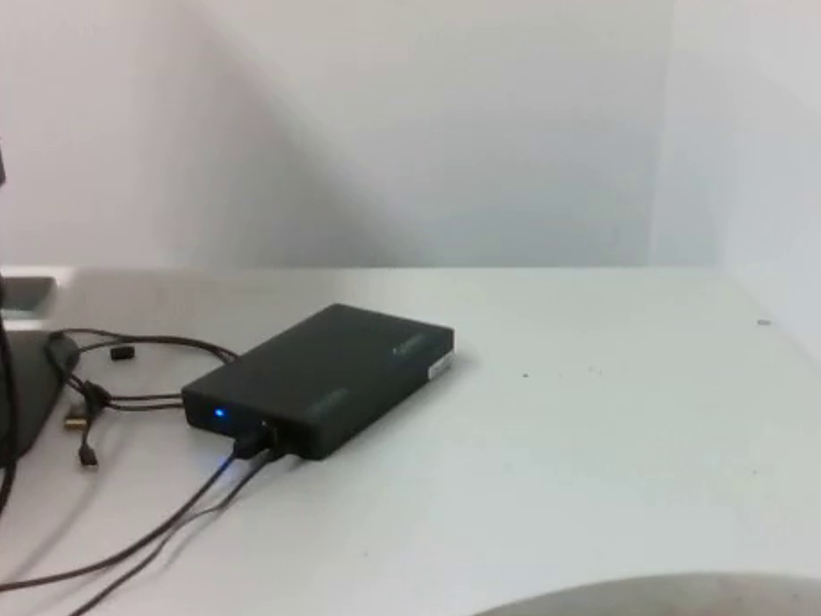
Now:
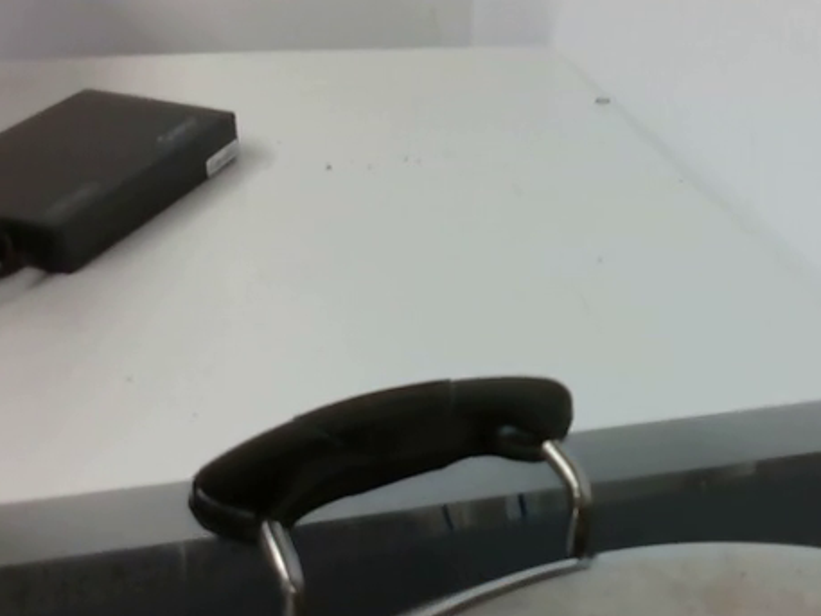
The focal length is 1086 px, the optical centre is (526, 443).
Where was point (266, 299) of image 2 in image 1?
[473, 491]
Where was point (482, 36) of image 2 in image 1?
[660, 254]
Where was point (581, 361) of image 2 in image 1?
[736, 565]
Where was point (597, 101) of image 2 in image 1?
[759, 322]
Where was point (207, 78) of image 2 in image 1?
[427, 290]
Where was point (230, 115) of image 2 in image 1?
[450, 331]
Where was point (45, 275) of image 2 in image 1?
[300, 461]
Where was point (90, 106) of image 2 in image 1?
[338, 319]
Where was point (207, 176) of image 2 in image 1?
[428, 380]
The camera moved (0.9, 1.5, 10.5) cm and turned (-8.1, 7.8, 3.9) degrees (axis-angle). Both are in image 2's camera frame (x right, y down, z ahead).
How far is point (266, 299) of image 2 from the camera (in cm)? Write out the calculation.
Same point in image 1: (473, 491)
Lens distortion: small
With the camera's turn undone = (473, 491) rotated by (8.1, -7.8, -3.9) degrees = (320, 345)
Disparity in x = 320 - 266 = 54 px
Pixels from centre = 320 - 526 = -206 px
Depth = (focal length × move right - pixels from centre × move ahead) / disparity = (1086 × 0.9 - (-206) × 10.5) / 54 = (977.4 - (-2163)) / 54 = 3140.4 / 54 = 58.2 cm
